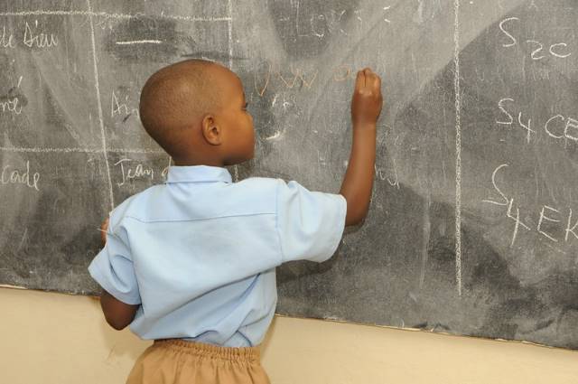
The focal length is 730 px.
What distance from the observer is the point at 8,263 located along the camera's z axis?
2068 millimetres

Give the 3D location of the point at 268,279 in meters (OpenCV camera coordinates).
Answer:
(-0.04, 0.18, 1.50)

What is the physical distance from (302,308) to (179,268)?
519mm

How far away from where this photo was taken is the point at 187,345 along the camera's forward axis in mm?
1474

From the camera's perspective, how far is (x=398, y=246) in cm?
169

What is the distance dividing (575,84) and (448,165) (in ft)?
1.01

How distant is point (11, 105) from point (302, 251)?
3.48 feet

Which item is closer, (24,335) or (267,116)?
(267,116)

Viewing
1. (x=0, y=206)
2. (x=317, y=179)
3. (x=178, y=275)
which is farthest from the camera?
(x=0, y=206)

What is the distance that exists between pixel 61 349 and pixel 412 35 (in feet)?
4.46

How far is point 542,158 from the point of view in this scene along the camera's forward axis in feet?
5.01

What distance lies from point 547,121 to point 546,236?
0.80ft

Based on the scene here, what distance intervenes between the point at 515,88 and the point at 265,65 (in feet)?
1.85

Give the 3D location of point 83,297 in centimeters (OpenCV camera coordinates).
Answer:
(-59, 30, 210)

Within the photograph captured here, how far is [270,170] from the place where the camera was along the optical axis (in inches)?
69.2

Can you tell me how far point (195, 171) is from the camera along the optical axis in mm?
1362

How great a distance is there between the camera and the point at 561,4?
4.77 ft

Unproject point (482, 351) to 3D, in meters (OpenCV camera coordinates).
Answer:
(0.45, 0.37, 1.71)

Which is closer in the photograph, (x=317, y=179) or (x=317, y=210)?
(x=317, y=210)

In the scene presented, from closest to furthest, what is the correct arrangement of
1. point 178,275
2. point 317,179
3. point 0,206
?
1. point 178,275
2. point 317,179
3. point 0,206

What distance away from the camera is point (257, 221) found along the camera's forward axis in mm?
1332

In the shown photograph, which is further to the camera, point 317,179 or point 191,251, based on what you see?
point 317,179

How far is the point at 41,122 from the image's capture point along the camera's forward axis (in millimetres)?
1960
